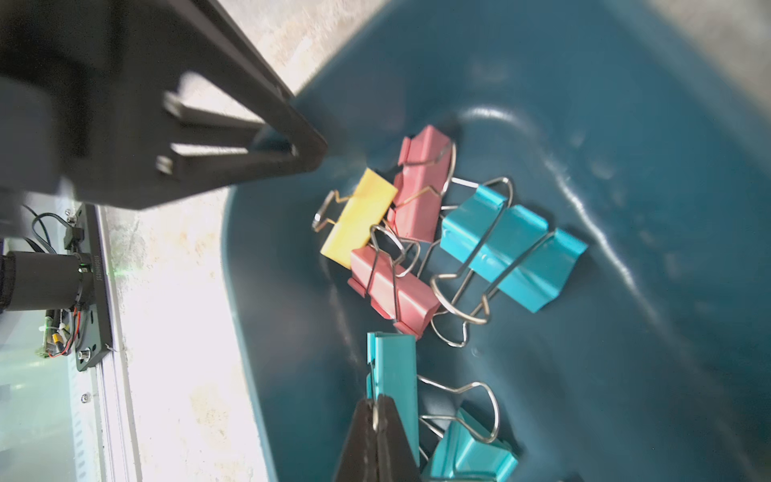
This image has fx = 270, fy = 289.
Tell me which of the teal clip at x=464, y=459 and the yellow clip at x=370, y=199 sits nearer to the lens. The teal clip
